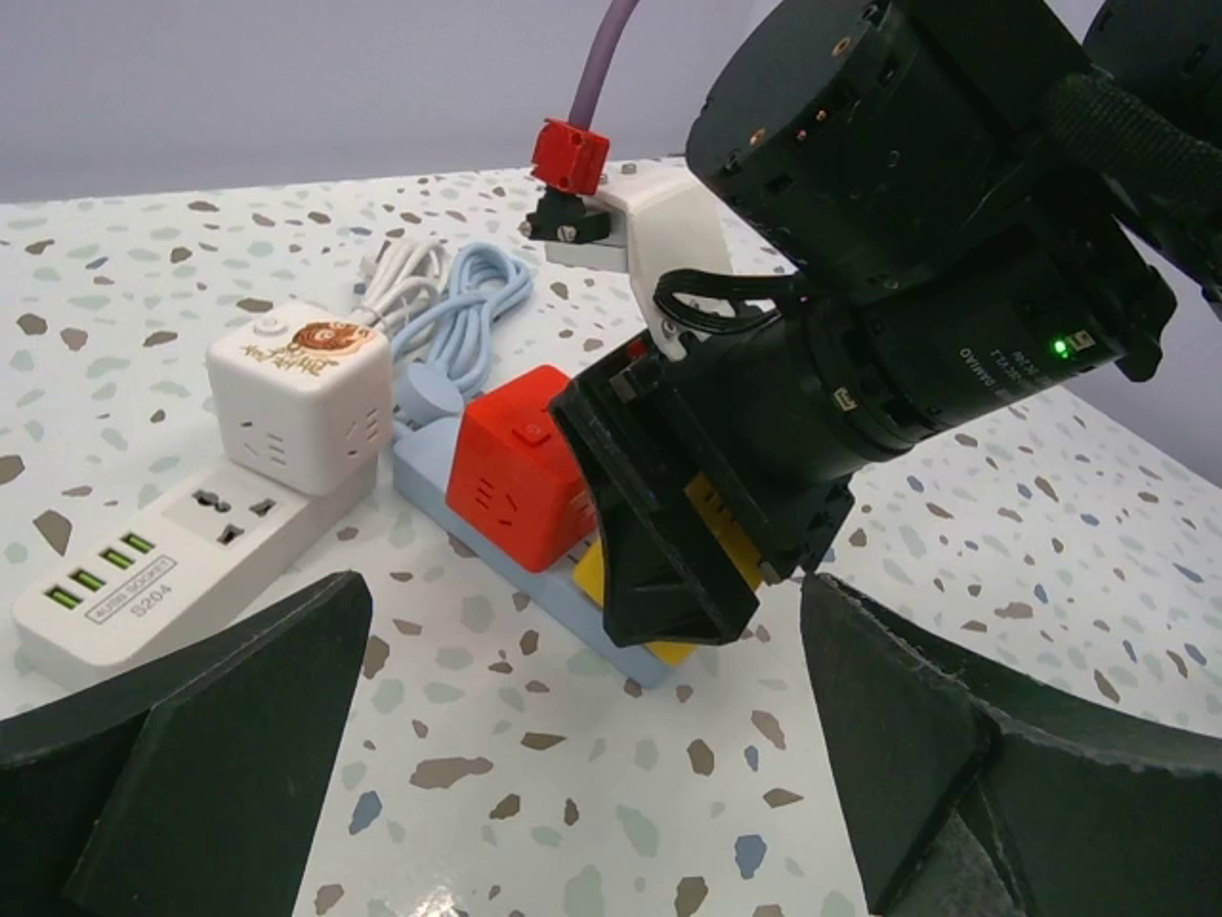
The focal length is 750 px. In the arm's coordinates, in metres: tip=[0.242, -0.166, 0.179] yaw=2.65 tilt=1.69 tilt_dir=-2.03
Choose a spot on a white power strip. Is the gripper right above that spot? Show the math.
White power strip: at (197, 554)
Where the gripper would land: (473, 898)
Offset right in the image ≈ -0.128 m
Offset up in the image ≈ 0.102 m
Image right, in the arm's axes = (cos(yaw), sin(yaw)) = (cos(2.65), sin(2.65)) = (-0.882, 0.472)
Image up, in the arm's axes = (-sin(yaw), cos(yaw)) = (-0.472, -0.882)
Move = offset right · image right + offset up · image up = -0.128 · (-0.882, 0.472) + 0.102 · (-0.472, -0.882) = (0.065, -0.150) m
Goal = tip + move = (0.242, -0.166) + (0.065, -0.150) = (0.307, -0.316) m
Length of the move = √(0.065² + (-0.150)²) = 0.163 m
Lined up (within 0.02 m)? 0.163 ≥ 0.02, so no
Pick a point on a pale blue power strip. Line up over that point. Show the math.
Pale blue power strip: at (422, 449)
Where the gripper would land: (473, 898)
Offset right in the image ≈ -0.056 m
Offset up in the image ≈ 0.190 m
Image right, in the arm's axes = (cos(yaw), sin(yaw)) = (cos(2.65), sin(2.65)) = (-0.882, 0.472)
Image up, in the arm's axes = (-sin(yaw), cos(yaw)) = (-0.472, -0.882)
Move = offset right · image right + offset up · image up = -0.056 · (-0.882, 0.472) + 0.190 · (-0.472, -0.882) = (-0.040, -0.194) m
Goal = tip + move = (0.242, -0.166) + (-0.040, -0.194) = (0.202, -0.360) m
Length of the move = √((-0.040)² + (-0.194)²) = 0.198 m
Lined up to begin with (within 0.02 m)? 0.198 ≥ 0.02, so no
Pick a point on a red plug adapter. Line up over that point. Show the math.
Red plug adapter: at (516, 478)
Where the gripper would land: (473, 898)
Offset right in the image ≈ -0.010 m, after correcting for the viewing angle (in raw pixels, the point is right of the landing spot)
Offset up in the image ≈ 0.132 m
Image right, in the arm's axes = (cos(yaw), sin(yaw)) = (cos(2.65), sin(2.65)) = (-0.882, 0.472)
Image up, in the arm's axes = (-sin(yaw), cos(yaw)) = (-0.472, -0.882)
Move = offset right · image right + offset up · image up = -0.010 · (-0.882, 0.472) + 0.132 · (-0.472, -0.882) = (-0.053, -0.121) m
Goal = tip + move = (0.242, -0.166) + (-0.053, -0.121) = (0.189, -0.287) m
Length of the move = √((-0.053)² + (-0.121)²) = 0.132 m
Lined up to begin with (within 0.02 m)? 0.132 ≥ 0.02, so no
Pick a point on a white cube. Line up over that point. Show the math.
White cube: at (302, 377)
Where the gripper would land: (473, 898)
Offset right in the image ≈ -0.100 m
Offset up in the image ≈ 0.146 m
Image right, in the arm's axes = (cos(yaw), sin(yaw)) = (cos(2.65), sin(2.65)) = (-0.882, 0.472)
Image up, in the arm's axes = (-sin(yaw), cos(yaw)) = (-0.472, -0.882)
Move = offset right · image right + offset up · image up = -0.100 · (-0.882, 0.472) + 0.146 · (-0.472, -0.882) = (0.019, -0.176) m
Goal = tip + move = (0.242, -0.166) + (0.019, -0.176) = (0.261, -0.342) m
Length of the move = √(0.019² + (-0.176)²) = 0.177 m
Lined up to begin with (within 0.02 m)? 0.177 ≥ 0.02, so no
